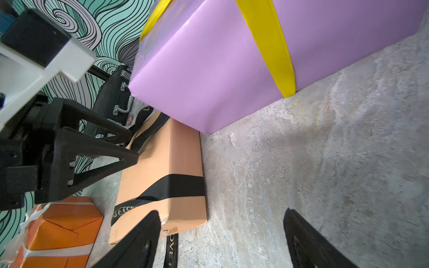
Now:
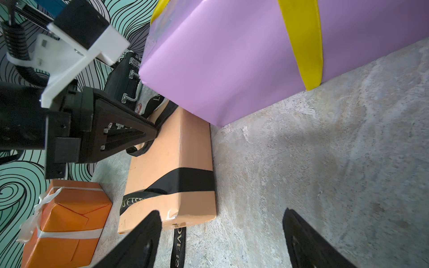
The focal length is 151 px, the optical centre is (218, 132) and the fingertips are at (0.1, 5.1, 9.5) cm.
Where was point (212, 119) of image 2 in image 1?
[200, 127]
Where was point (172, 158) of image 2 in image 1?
[162, 166]
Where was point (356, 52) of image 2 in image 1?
[323, 63]
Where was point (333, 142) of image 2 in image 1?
[308, 144]
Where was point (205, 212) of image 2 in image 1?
[195, 216]
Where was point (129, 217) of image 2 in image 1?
[121, 226]
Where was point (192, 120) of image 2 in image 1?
[181, 128]
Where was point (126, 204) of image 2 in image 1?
[118, 214]
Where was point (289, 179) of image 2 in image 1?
[272, 179]
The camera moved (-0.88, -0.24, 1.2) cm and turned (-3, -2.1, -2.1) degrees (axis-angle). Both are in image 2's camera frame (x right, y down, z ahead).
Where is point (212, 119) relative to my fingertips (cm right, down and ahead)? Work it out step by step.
Same point in image 1: (200, 127)
Lens distortion: small
With the camera's turn undone = (200, 127) rotated by (3, 2.1, 2.1) degrees = (206, 119)
Shift in x = 206 - 212 = -6 px, too small to triangulate
Estimated depth ≈ 20.8 cm
Right of the camera = (x - centre x) · depth / focal length = (212 - 218) · 20.8 / 151 = -0.8 cm
Down from the camera = (y - centre y) · depth / focal length = (119 - 132) · 20.8 / 151 = -1.8 cm
Offset = (right, down, depth) - fingertips = (-0.8, -1.8, 20.8) - (0.1, 5.1, 9.5) = (-0.9, -6.9, 11.3) cm
Between the fingers? no
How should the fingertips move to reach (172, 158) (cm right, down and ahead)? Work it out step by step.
Same point in image 1: (162, 166)
Lens distortion: small
With the camera's turn undone = (162, 166) rotated by (3, 2.1, 2.1) degrees = (168, 155)
Shift in x = 168 - 172 = -4 px, too small to triangulate
Estimated depth ≈ 19.0 cm
Right of the camera ≈ -5.8 cm
Down from the camera ≈ 3.1 cm
Offset = (right, down, depth) - fingertips = (-5.8, 3.1, 19.0) - (0.1, 5.1, 9.5) = (-5.9, -2.0, 9.5) cm
Between the fingers? no
